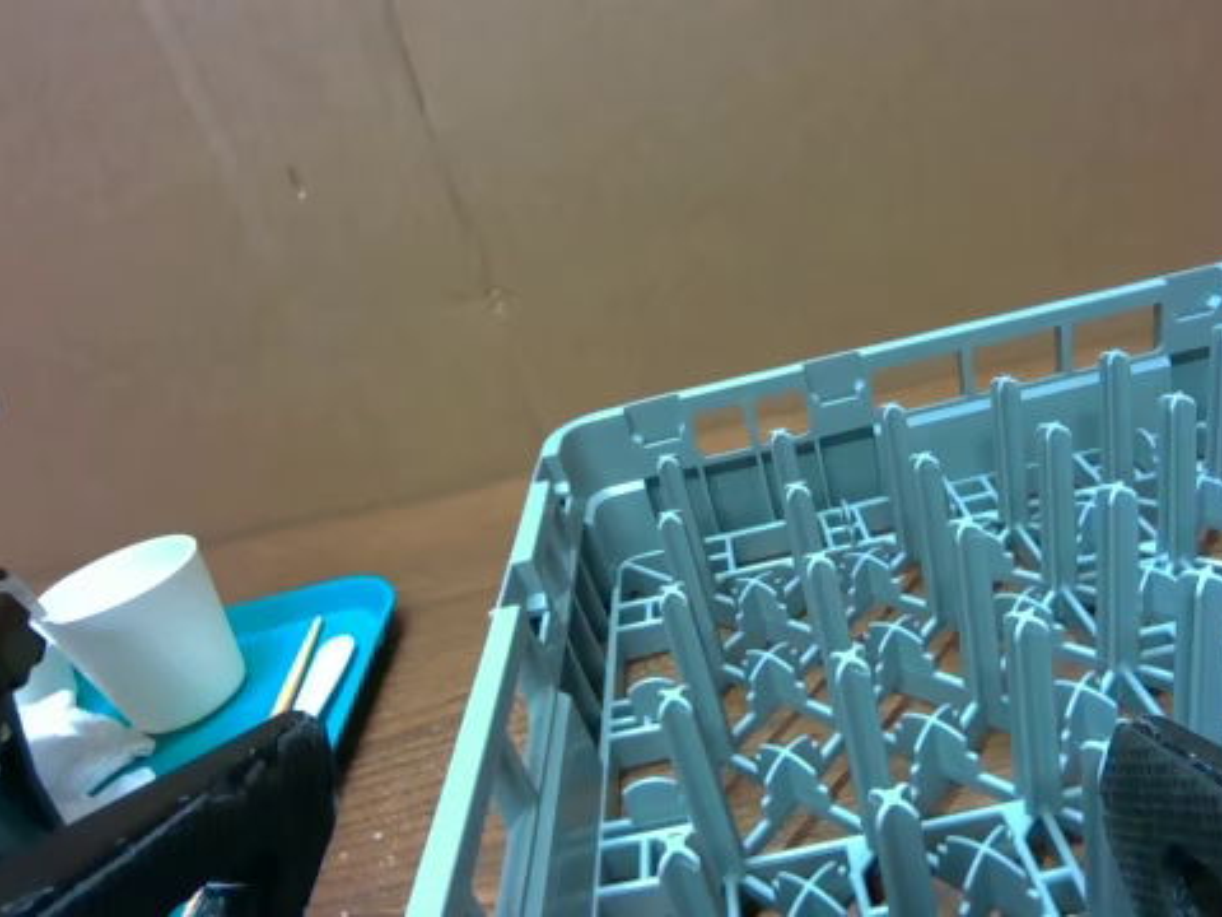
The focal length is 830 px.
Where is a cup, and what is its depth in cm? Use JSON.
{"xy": [133, 620], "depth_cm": 39.2}
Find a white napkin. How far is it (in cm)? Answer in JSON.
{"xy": [82, 742], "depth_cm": 40.6}
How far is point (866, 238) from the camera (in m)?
0.577
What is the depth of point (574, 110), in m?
0.535
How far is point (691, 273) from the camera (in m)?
0.584
